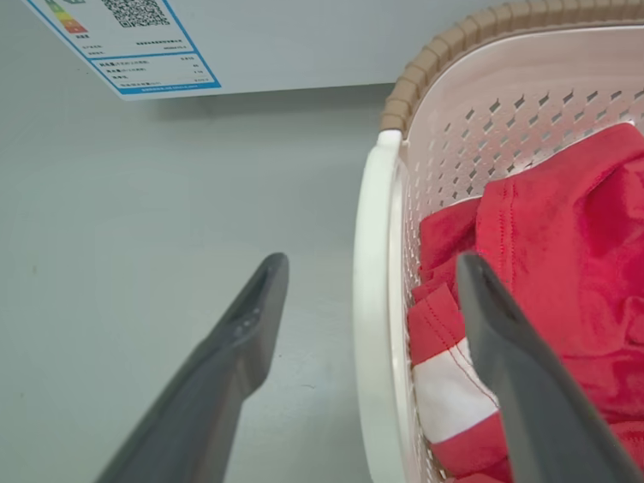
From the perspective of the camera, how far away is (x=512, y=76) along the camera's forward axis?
0.591 ft

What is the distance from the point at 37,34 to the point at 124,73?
179mm

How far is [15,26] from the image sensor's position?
0.39 meters

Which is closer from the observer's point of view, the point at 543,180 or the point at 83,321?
the point at 543,180

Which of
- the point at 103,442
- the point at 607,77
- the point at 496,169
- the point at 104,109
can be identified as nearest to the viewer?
the point at 607,77

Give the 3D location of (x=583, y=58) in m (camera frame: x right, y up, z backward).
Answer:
(0.116, 0.082, -0.173)

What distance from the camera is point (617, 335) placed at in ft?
0.61

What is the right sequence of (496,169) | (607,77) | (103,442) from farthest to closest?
(103,442) → (496,169) → (607,77)

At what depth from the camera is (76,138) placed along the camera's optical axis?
354 millimetres

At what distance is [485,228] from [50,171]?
33.1 centimetres

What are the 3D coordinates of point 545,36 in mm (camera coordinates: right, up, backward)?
(92, 85, -163)

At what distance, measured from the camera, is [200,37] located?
25.0 cm

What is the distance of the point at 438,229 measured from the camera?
23.0 centimetres

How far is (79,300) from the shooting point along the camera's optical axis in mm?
314

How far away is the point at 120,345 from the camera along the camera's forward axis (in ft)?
0.99

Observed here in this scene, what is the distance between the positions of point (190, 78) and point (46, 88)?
0.17 metres

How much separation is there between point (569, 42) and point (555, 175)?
0.07 m

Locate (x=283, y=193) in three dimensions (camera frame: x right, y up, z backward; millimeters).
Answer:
(-28, 36, -319)

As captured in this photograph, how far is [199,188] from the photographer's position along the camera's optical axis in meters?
0.33

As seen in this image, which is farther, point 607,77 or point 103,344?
point 103,344

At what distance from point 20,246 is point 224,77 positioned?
20.2cm

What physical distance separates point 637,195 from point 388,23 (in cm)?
16.1

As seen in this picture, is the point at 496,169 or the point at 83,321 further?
the point at 83,321
